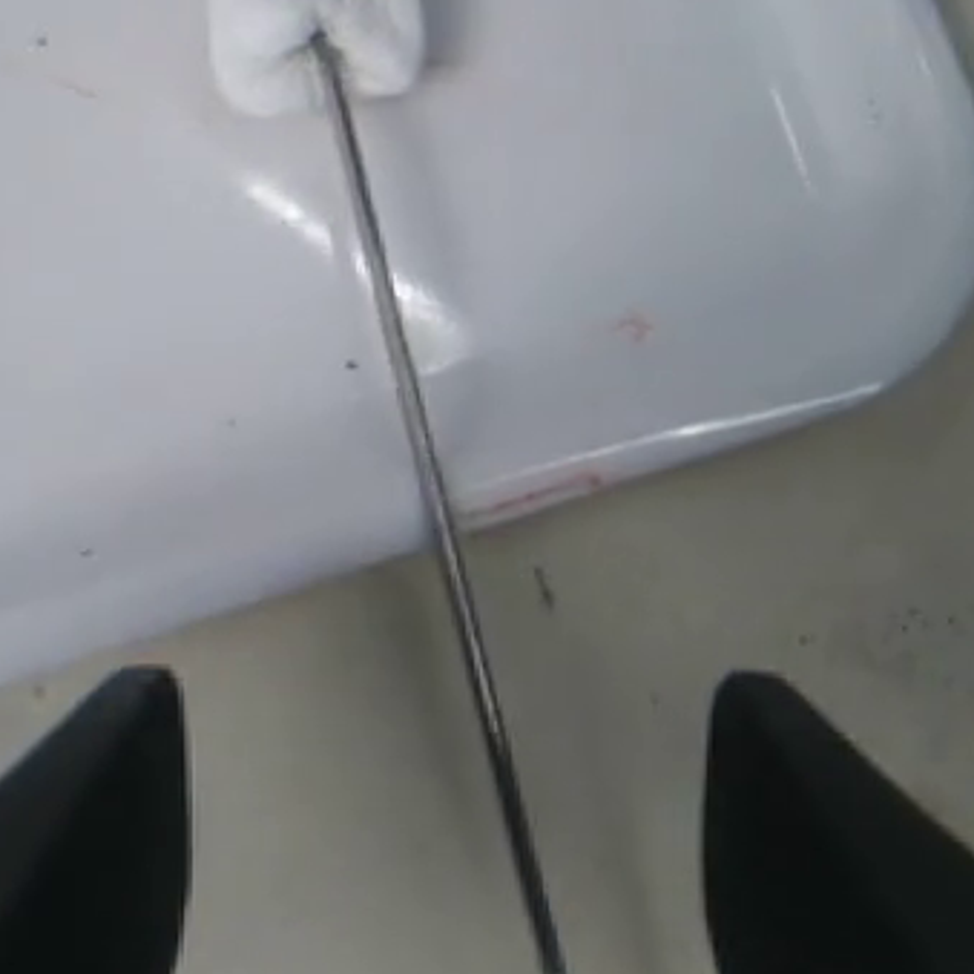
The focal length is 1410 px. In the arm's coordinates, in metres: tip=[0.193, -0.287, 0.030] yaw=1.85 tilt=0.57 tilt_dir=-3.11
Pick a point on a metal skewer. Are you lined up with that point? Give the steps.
Metal skewer: pixel (449, 547)
Where the gripper would land: (403, 746)
Offset right in the image ≈ 0.004 m
Offset up in the image ≈ 0.022 m
Image right, in the arm's axes = (cos(yaw), sin(yaw)) = (cos(1.85), sin(1.85)) = (-0.276, 0.961)
Image up, in the arm's axes = (-sin(yaw), cos(yaw)) = (-0.961, -0.276)
Move = offset right · image right + offset up · image up = 0.004 · (-0.276, 0.961) + 0.022 · (-0.961, -0.276) = (-0.022, -0.002) m
Target = tip + move = (0.193, -0.287) + (-0.022, -0.002) = (0.171, -0.289) m
Distance to move = √((-0.022)² + (-0.002)²) = 0.022 m
Lined up (within 0.02 m)? 0.022 ≥ 0.02, so no
